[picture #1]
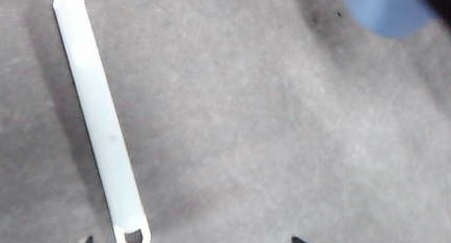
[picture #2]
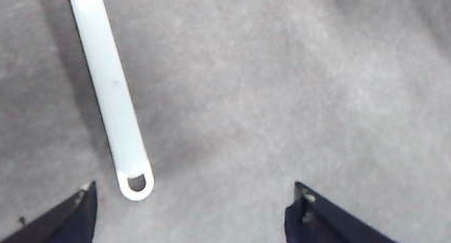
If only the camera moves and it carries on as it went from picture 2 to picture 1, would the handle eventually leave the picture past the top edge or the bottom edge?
The bottom edge
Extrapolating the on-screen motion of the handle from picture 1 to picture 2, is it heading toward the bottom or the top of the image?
The top
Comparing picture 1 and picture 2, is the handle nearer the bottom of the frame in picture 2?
No
